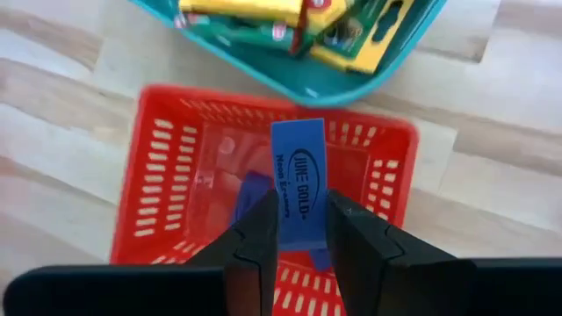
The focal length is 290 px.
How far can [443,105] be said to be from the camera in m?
0.18

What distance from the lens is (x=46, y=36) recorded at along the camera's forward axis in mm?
257

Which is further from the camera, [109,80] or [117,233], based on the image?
[109,80]

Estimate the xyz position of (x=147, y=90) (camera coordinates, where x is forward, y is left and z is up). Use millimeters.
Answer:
(166, 76, 38)

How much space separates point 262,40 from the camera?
17.0cm

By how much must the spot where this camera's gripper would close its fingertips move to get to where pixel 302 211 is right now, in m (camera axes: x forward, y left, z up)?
(-0.006, 0.002, -0.001)

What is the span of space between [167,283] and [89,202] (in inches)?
9.98

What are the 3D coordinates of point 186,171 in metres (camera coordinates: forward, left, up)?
(0.211, 0.068, -0.011)

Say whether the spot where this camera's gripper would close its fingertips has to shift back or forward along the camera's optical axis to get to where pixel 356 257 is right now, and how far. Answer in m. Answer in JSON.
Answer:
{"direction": "back", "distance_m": 0.030}

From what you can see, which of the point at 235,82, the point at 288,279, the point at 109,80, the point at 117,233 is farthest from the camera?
the point at 109,80

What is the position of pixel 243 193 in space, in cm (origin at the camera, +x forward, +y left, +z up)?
(20.6, 2.5, -2.6)

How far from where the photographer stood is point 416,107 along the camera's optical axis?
189mm

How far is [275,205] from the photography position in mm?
93

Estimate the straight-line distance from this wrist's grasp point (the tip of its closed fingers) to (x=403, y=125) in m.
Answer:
0.06

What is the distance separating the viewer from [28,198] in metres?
0.26

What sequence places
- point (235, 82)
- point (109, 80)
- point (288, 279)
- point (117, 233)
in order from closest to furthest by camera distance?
1. point (117, 233)
2. point (288, 279)
3. point (235, 82)
4. point (109, 80)

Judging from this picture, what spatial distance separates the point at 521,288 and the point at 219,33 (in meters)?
0.17

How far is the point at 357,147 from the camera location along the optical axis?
19.2 centimetres

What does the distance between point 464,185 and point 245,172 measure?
146 millimetres

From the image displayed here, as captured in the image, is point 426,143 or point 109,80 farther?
point 109,80

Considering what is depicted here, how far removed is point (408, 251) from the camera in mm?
64

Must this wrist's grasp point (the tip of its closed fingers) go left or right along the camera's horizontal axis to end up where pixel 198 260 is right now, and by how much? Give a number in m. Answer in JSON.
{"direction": "left", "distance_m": 0.027}

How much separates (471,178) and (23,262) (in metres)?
0.37

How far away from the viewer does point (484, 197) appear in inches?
7.04

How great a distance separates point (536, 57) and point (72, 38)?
0.35m

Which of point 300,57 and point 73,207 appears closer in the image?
point 300,57

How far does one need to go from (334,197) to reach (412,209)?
111mm
